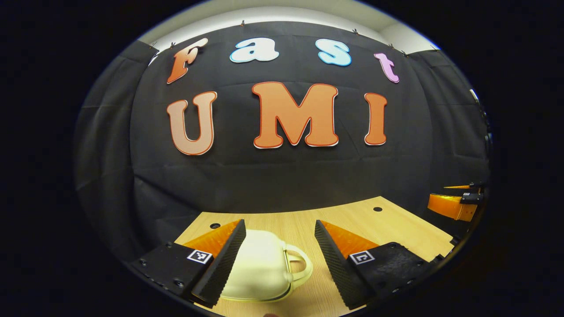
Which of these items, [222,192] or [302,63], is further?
[222,192]

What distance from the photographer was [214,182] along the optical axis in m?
0.62

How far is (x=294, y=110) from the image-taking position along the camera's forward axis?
53.1 centimetres

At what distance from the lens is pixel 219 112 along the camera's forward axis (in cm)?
51.6

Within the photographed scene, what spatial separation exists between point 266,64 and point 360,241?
0.66 m

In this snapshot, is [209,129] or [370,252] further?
[209,129]

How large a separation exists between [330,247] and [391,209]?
27.12 inches

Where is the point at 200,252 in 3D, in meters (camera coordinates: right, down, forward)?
(-0.055, 0.071, 0.065)

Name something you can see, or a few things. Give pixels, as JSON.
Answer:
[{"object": "small cream suitcase", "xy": [260, 270]}, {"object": "wooden table", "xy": [396, 229]}]

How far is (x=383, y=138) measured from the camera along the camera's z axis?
551 mm

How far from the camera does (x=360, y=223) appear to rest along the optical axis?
482 mm

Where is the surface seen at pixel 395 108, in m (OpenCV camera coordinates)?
(0.568, -0.300, 0.484)

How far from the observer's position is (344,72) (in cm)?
48.3

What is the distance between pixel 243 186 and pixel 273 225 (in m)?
0.25

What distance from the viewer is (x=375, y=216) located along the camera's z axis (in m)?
0.49

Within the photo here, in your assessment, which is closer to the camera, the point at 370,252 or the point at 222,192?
the point at 370,252

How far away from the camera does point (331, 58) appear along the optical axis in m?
0.46

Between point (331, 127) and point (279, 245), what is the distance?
21.29 inches
